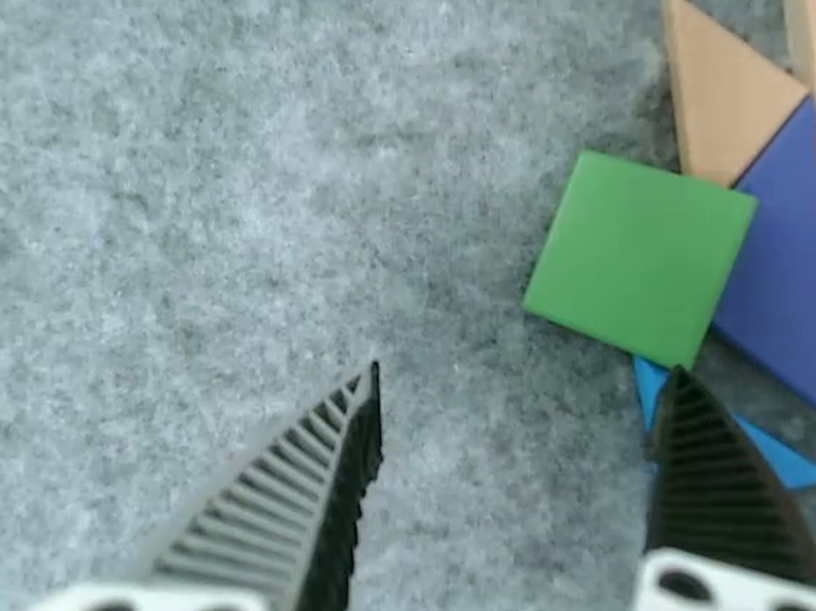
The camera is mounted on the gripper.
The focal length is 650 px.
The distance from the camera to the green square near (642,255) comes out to 0.125 meters.
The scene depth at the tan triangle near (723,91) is 0.130 meters.
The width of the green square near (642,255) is 0.034 meters.
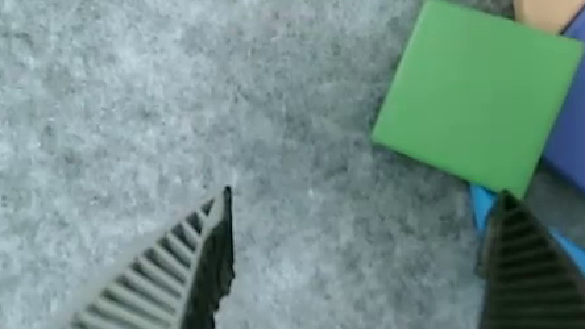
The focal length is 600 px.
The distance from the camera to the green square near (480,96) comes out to 0.127 meters.
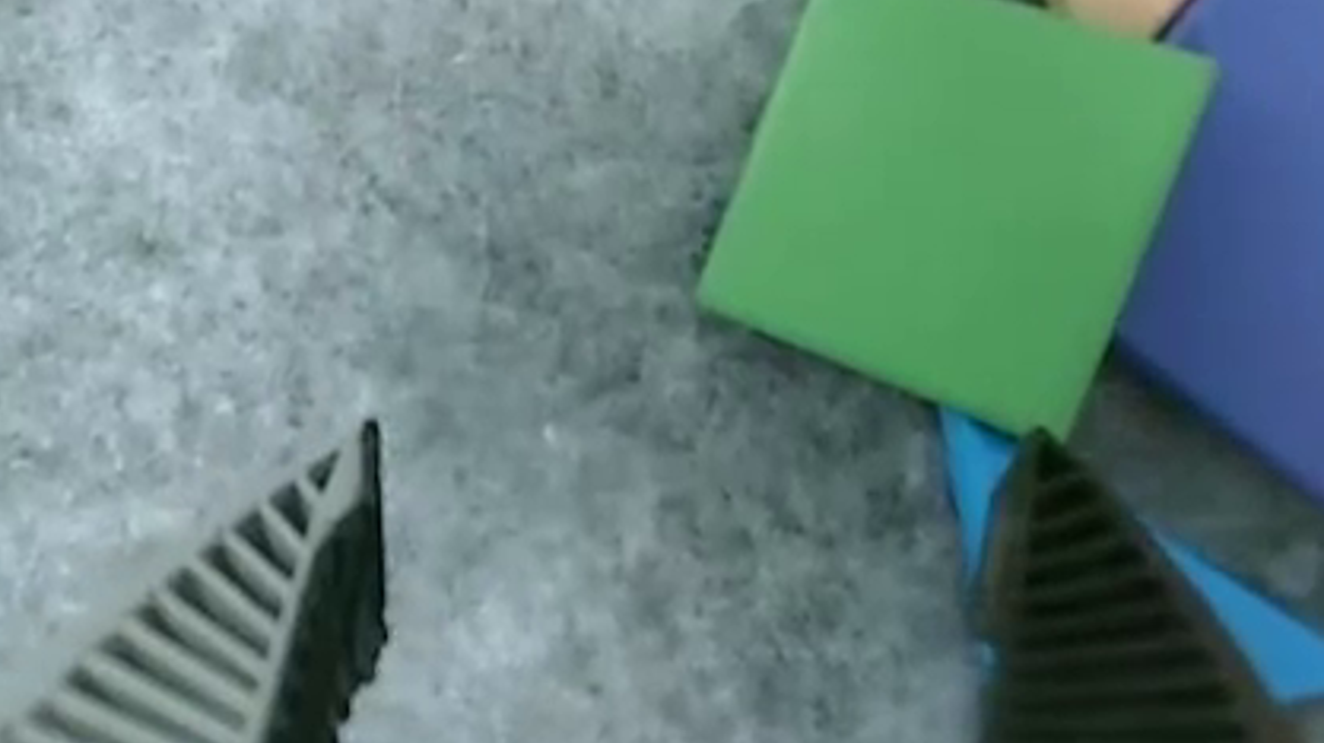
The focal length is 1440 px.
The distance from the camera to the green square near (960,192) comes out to 0.126 meters.
